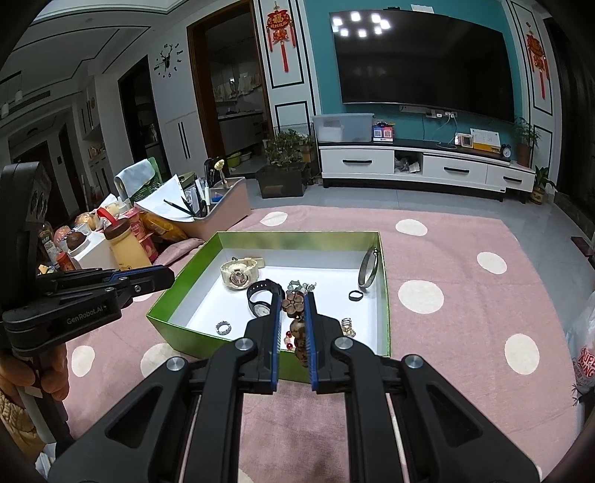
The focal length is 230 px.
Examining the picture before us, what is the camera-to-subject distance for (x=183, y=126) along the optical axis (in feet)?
7.688

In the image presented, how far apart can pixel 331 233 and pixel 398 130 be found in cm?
188.2

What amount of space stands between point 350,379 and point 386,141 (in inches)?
74.23

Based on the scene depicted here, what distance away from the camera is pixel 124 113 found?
247.5 cm

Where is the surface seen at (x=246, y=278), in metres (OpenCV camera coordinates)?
(-0.075, 0.058, 0.356)

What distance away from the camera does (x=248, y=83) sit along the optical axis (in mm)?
3314

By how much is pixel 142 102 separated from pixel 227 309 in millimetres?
4409

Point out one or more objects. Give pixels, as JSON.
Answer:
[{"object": "brown wooden bead bracelet", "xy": [295, 323]}]

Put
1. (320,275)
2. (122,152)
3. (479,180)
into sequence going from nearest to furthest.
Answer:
(320,275) → (479,180) → (122,152)

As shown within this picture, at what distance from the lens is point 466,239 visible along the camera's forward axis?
1.254 ft

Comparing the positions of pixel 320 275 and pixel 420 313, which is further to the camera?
pixel 320 275

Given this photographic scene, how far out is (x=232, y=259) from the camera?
0.403m

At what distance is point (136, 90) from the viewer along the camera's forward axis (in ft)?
8.498

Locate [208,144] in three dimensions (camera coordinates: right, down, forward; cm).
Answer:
(-102.7, -115.5, 242.4)

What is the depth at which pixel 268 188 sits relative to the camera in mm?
1867

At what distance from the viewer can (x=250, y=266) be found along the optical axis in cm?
36.0

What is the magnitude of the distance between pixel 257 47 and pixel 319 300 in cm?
235.3

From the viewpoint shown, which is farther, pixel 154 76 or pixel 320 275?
pixel 154 76
